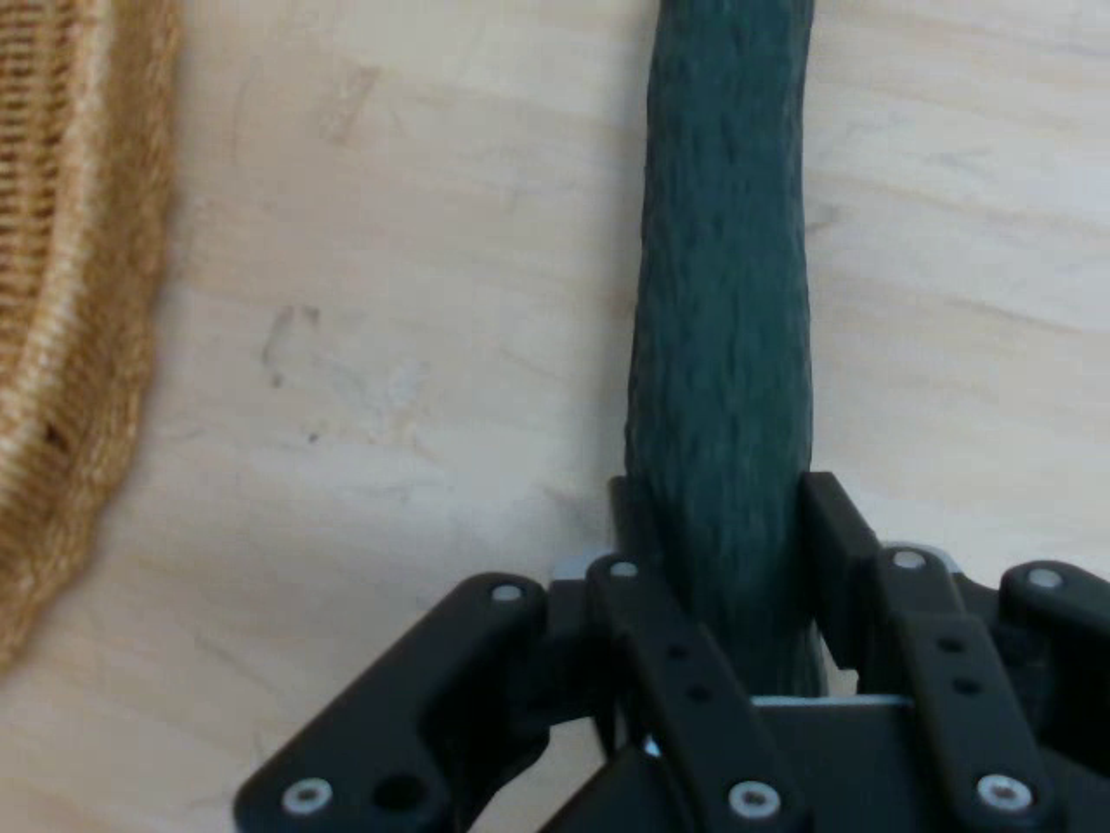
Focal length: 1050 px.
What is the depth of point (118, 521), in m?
0.251
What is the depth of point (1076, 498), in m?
0.226
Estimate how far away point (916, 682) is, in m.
0.112
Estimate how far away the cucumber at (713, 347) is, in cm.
20.4
